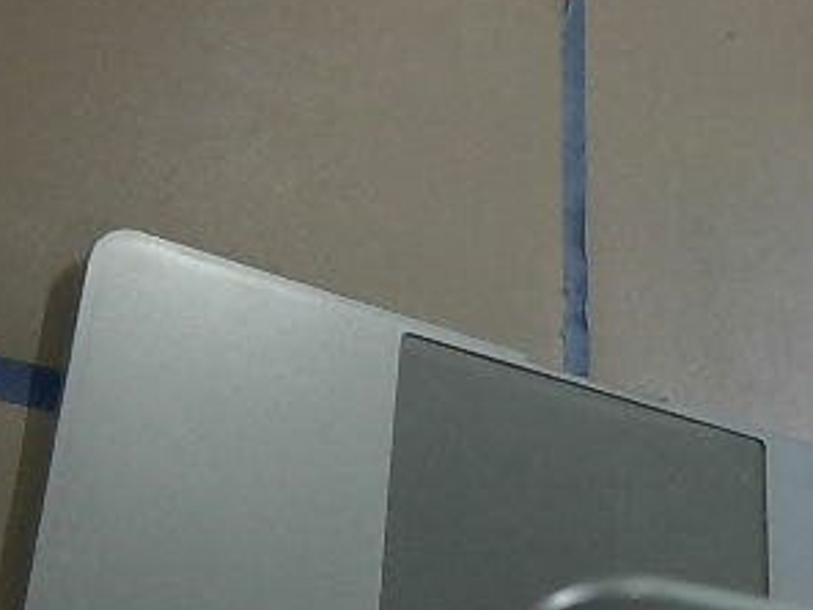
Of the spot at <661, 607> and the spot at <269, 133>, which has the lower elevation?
spot at <269, 133>
